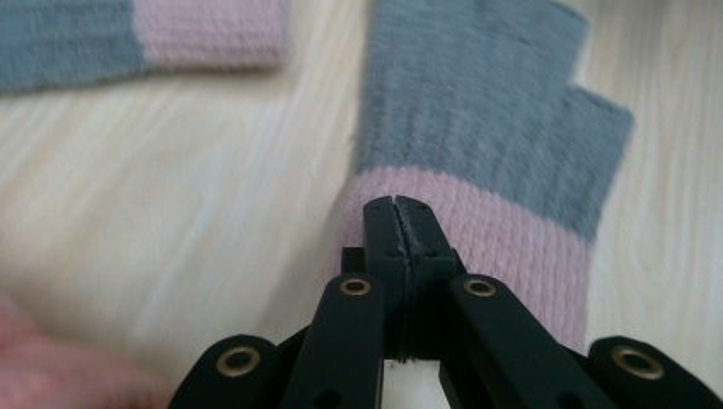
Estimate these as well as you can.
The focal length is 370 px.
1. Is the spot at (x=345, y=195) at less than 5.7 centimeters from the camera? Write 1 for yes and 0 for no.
0
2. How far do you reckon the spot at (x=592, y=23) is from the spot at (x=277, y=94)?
Roughly 153 millimeters.
